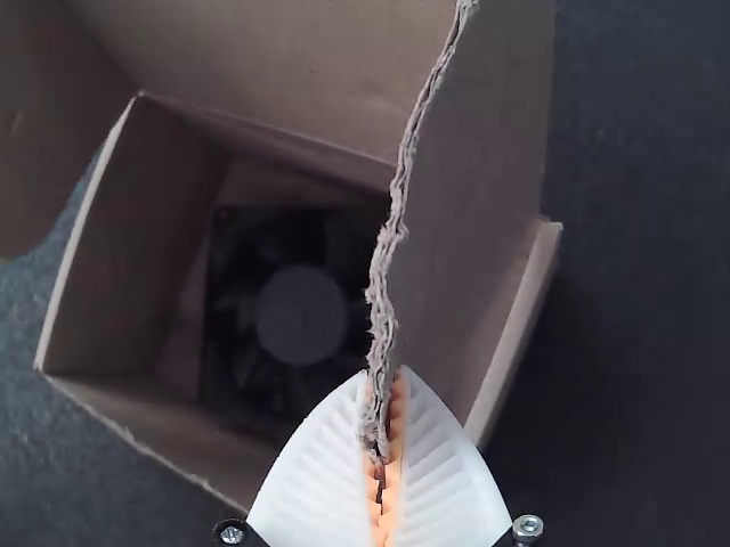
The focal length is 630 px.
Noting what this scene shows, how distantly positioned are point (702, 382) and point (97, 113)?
0.277 m

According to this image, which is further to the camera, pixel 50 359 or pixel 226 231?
pixel 226 231

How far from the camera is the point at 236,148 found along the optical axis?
0.284 m

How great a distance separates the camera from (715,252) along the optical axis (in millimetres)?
249

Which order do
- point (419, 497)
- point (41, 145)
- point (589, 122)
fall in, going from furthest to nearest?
point (589, 122), point (41, 145), point (419, 497)

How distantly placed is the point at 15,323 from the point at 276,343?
0.199m

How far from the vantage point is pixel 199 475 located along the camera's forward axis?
0.205 m

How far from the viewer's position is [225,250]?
28.0cm

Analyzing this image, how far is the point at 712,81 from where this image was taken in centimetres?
25.7

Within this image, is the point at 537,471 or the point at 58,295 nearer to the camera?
the point at 58,295

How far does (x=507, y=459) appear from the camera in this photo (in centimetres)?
26.1

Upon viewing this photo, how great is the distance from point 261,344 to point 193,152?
9.4 centimetres

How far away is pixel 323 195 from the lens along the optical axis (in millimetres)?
292

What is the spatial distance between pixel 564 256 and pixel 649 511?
12.4 cm

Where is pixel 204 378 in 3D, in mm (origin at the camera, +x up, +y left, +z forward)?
(-43, 79, 285)

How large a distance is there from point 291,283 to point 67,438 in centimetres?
17.6

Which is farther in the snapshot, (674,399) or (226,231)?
(226,231)

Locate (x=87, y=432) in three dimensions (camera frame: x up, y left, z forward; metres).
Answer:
(-0.083, 0.164, 0.316)

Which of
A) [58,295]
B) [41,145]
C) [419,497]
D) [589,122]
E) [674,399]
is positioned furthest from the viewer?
[589,122]

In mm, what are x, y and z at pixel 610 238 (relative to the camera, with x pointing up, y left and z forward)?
(22, -106, 262)

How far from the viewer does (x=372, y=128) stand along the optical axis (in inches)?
7.61

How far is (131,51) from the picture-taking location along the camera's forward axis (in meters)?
0.193

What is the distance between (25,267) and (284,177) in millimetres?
189
